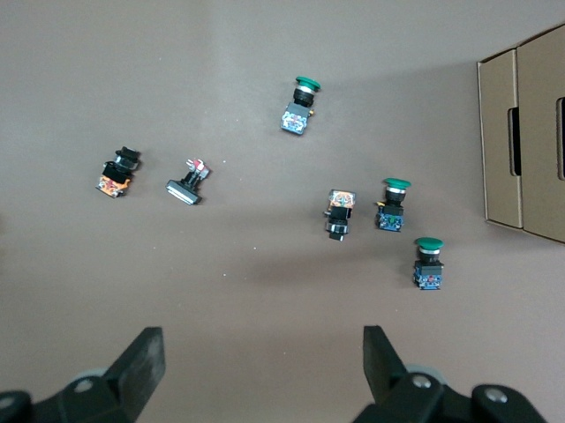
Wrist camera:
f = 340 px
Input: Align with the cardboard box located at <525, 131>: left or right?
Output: right
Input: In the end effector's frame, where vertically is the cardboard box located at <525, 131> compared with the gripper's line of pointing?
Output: up: 130 millimeters
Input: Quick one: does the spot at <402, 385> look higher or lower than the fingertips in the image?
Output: lower
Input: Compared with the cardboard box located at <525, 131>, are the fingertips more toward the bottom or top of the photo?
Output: bottom
